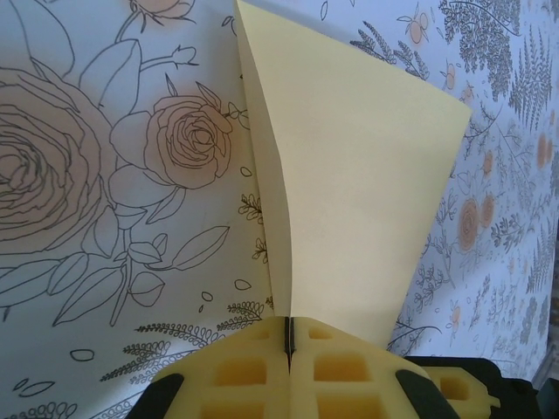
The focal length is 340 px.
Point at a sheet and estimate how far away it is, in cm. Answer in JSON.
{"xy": [133, 253], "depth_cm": 8.8}
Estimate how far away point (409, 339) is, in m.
0.199
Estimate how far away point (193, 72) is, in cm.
9.4
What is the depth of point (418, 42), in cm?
17.5
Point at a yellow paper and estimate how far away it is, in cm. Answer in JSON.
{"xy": [355, 139], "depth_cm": 12.0}
